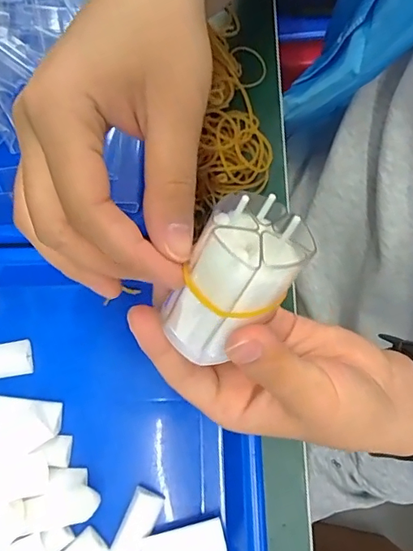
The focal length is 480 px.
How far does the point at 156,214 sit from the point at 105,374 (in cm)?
16.7

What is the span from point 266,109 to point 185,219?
0.215 metres

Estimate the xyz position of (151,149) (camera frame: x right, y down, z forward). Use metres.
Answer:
(-0.021, -0.047, 0.178)

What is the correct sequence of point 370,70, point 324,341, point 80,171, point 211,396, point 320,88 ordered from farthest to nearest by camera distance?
1. point 320,88
2. point 370,70
3. point 324,341
4. point 211,396
5. point 80,171

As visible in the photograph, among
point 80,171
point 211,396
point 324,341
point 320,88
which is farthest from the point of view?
point 320,88

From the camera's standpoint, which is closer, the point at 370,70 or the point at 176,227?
the point at 176,227

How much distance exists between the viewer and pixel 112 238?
167mm

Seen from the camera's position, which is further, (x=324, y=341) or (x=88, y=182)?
(x=324, y=341)

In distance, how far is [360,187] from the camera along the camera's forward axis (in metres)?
0.361

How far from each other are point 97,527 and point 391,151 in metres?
0.286

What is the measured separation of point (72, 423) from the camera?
29.3 centimetres

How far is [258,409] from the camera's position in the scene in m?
0.226

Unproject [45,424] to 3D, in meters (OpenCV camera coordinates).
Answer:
(-0.093, 0.086, 0.275)

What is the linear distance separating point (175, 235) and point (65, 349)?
0.166m

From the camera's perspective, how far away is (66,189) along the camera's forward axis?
0.535 ft

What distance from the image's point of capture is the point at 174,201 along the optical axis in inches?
6.88

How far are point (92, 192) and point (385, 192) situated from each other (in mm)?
221

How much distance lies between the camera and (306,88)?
36.5 centimetres

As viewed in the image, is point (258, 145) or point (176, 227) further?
point (258, 145)

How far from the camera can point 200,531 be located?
26.8cm

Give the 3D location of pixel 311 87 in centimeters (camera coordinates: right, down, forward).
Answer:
(7.7, -13.9, 35.5)

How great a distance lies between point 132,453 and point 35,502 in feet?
0.199

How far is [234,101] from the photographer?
345 mm
